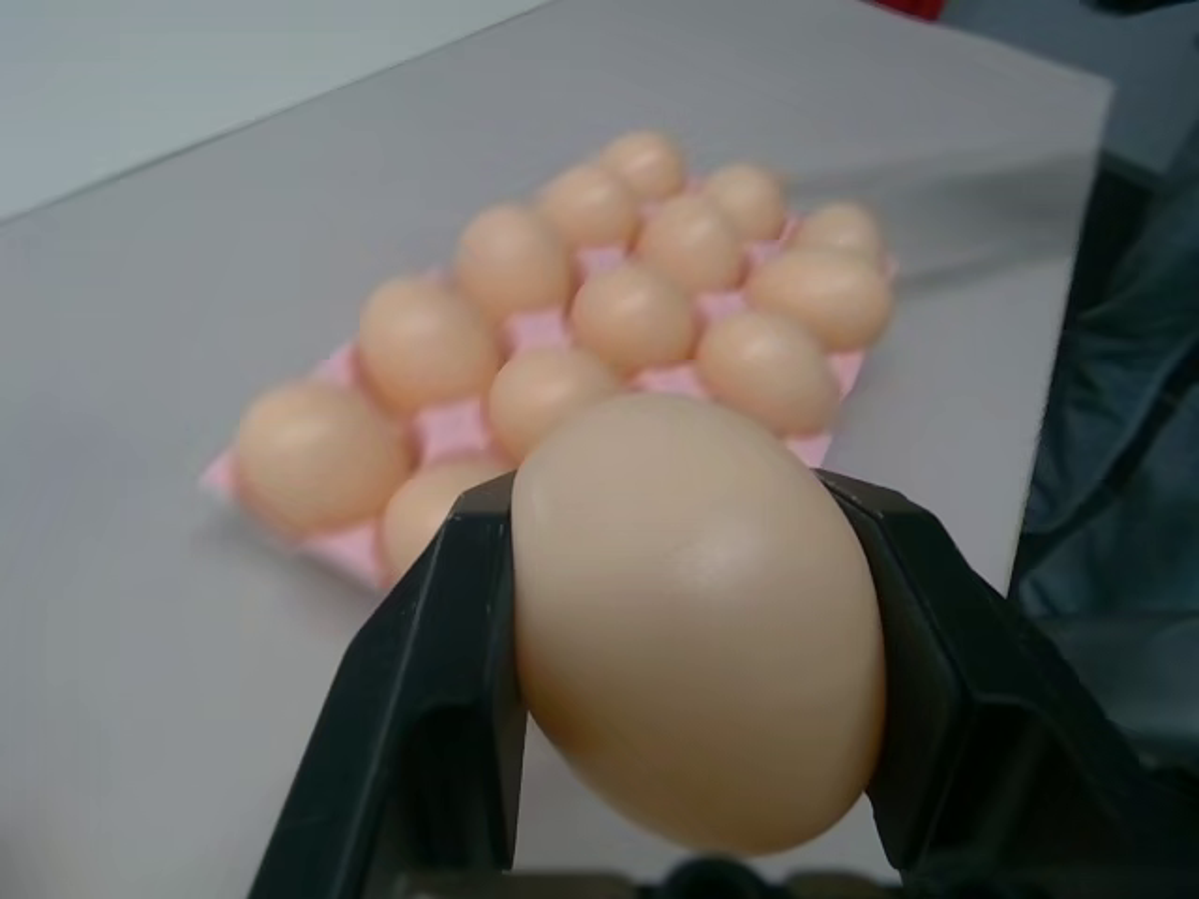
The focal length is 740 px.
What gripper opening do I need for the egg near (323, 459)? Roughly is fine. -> 4cm
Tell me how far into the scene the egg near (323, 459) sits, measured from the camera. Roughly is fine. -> 17cm
